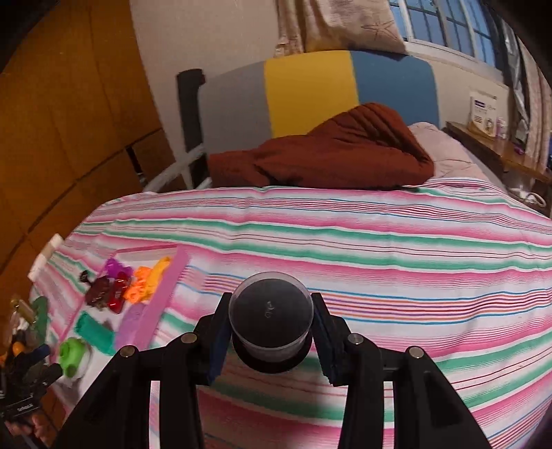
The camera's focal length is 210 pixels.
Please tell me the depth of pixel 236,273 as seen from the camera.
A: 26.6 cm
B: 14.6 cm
A

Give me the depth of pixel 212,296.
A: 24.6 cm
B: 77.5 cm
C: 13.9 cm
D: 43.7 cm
A

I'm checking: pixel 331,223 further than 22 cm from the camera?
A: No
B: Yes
B

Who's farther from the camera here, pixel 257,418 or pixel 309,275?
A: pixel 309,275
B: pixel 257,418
A

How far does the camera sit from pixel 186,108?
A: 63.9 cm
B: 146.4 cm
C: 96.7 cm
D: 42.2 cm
C

